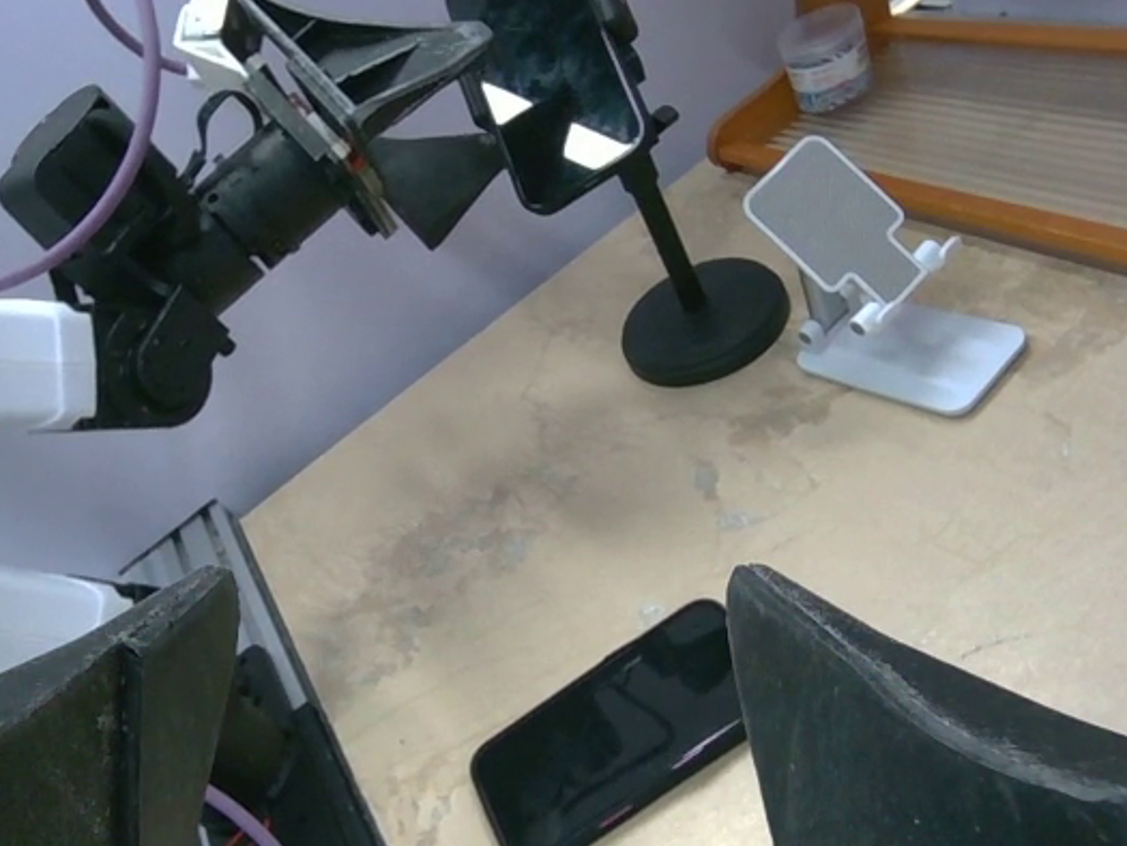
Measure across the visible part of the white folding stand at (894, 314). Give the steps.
True size ≈ 15.8 cm
Edge pixels: (746, 202), (991, 387)
Size in pixels = sqrt((991 - 746)^2 + (387 - 202)^2) = 307 px
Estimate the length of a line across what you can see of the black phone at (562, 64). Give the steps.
True size ≈ 8.2 cm
Edge pixels: (468, 103), (615, 43)
Size in pixels = sqrt((615 - 468)^2 + (103 - 43)^2) = 159 px
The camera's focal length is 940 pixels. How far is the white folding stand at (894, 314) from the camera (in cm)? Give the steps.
Depth = focal length * true size / size in pixels = 940 * 15.8 / 307 = 48.4 cm
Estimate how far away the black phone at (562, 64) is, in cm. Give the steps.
Depth = focal length * true size / size in pixels = 940 * 8.2 / 159 = 48.5 cm
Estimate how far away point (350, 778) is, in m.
0.52
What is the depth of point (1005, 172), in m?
0.58
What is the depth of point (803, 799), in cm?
11.4
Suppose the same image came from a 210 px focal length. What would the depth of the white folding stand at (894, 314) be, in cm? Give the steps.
Depth = focal length * true size / size in pixels = 210 * 15.8 / 307 = 10.8 cm
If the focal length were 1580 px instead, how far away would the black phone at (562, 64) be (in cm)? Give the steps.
Depth = focal length * true size / size in pixels = 1580 * 8.2 / 159 = 81.5 cm
